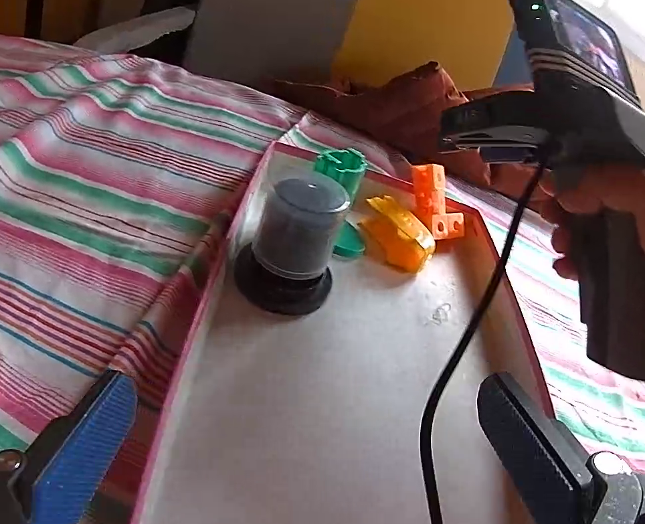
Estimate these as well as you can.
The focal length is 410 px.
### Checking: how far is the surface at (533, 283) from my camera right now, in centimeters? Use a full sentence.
The camera is separated from the surface at (533, 283) by 35.0 cm.

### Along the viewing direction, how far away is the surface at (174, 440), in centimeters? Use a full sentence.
The estimated depth of the surface at (174, 440) from the camera is 15.3 cm.

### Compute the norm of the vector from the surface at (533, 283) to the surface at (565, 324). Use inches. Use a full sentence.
In the real scene, the surface at (533, 283) and the surface at (565, 324) are separated by 2.0 in, point to point.

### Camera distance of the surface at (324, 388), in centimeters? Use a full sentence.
The estimated depth of the surface at (324, 388) from the camera is 19.8 cm.

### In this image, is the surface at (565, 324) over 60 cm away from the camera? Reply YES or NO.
NO

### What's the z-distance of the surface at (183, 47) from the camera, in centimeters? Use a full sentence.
From where the picture was taken, the surface at (183, 47) is about 89.9 cm away.

